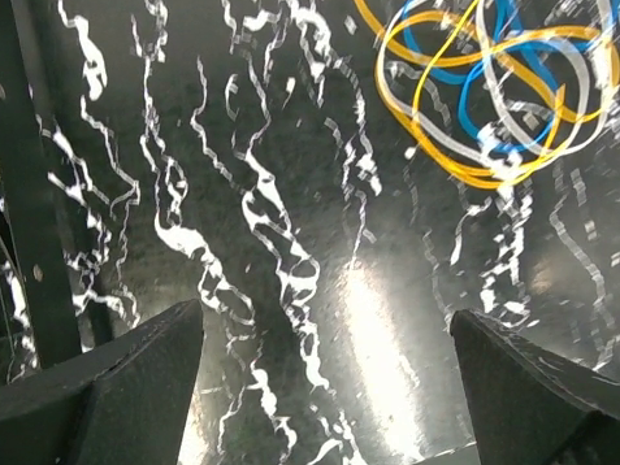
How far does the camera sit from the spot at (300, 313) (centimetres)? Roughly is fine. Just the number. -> 32
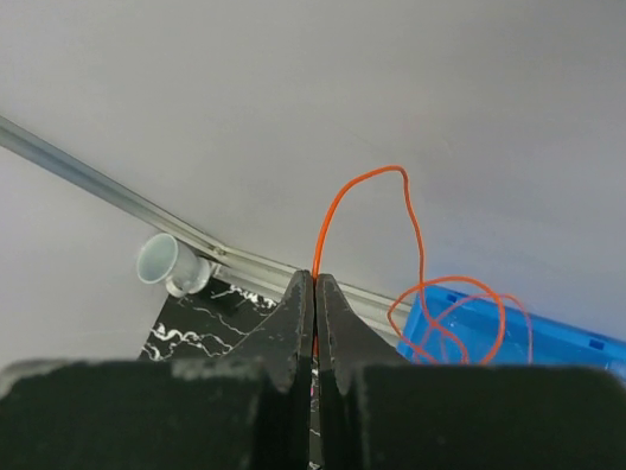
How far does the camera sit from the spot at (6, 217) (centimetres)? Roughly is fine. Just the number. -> 60
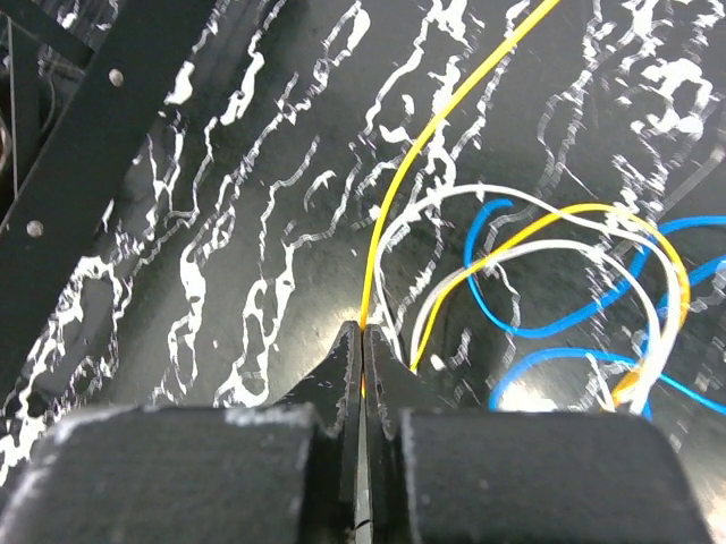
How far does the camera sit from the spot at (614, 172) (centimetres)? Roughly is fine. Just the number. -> 23
